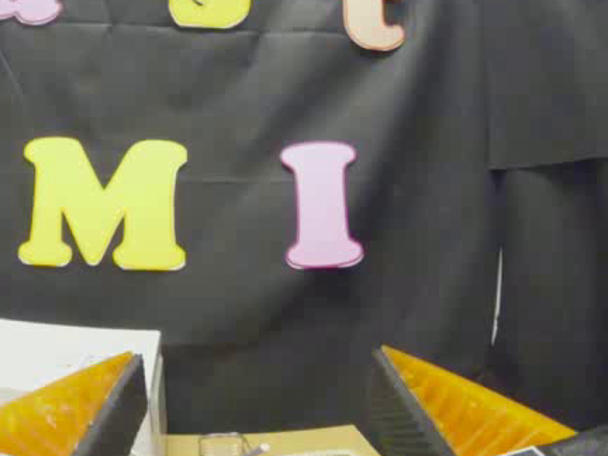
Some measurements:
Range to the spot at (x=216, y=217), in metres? 0.966 metres
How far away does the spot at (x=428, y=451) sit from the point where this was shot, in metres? 0.098 metres
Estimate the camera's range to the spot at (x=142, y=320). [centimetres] 91.7 centimetres
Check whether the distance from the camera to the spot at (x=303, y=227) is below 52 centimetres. Nope
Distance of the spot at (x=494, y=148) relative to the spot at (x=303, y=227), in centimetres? 56.4 centimetres
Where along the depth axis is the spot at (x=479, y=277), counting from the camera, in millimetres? 1099 millimetres
